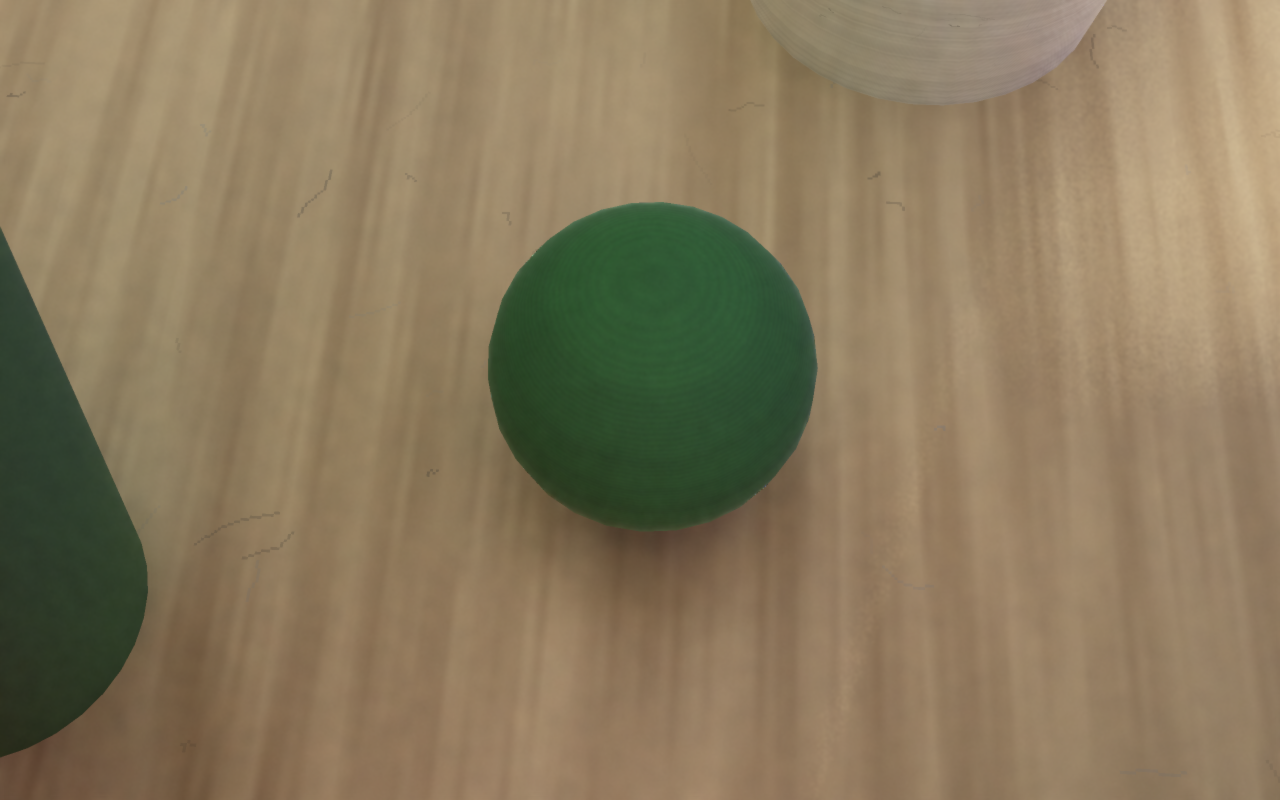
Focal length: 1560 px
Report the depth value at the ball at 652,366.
Approx. 20.3 cm

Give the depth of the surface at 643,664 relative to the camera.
Approx. 23.0 cm

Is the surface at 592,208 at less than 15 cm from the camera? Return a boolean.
False

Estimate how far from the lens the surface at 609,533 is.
Approx. 24.0 cm

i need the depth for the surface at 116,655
Approx. 22.5 cm

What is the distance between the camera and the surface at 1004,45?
Approx. 26.3 cm

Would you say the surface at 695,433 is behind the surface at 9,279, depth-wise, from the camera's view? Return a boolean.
True

